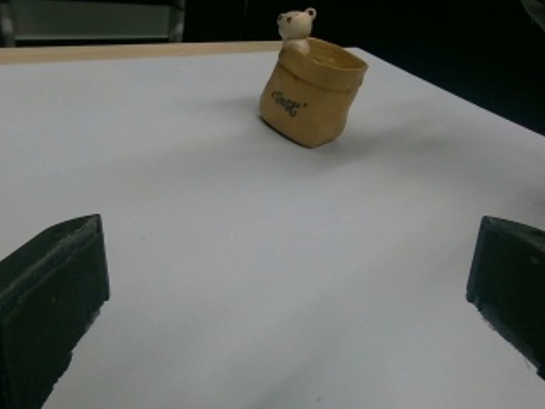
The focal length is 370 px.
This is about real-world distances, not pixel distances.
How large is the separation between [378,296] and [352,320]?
0.029 meters

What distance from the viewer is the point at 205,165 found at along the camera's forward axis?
28.7 cm

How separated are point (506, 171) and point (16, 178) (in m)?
0.467

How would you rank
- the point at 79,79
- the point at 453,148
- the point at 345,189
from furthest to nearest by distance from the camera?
the point at 453,148 → the point at 79,79 → the point at 345,189

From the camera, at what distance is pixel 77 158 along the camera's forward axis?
25.4 centimetres

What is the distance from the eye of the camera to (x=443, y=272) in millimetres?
263

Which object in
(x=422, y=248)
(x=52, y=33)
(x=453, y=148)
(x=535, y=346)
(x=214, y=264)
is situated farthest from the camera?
(x=52, y=33)

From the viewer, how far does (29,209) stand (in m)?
0.208

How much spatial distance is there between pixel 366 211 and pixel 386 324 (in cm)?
10.3

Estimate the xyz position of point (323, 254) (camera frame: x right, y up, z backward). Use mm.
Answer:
(33, -32, -245)

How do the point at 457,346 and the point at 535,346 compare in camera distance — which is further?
the point at 457,346

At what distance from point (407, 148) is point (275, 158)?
167 millimetres

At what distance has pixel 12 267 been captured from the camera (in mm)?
60

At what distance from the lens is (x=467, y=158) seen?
427mm

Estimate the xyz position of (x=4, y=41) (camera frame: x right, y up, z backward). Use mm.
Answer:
(-1001, 606, -1324)

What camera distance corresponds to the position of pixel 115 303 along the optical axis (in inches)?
7.02

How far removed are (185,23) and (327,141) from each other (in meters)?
1.792

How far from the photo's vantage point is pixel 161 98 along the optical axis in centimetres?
35.2

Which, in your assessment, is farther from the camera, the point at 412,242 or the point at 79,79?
the point at 79,79

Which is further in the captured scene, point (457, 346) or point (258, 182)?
point (258, 182)

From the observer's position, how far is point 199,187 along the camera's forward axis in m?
0.264

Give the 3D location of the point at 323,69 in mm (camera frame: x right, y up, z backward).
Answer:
(41, 110, -303)
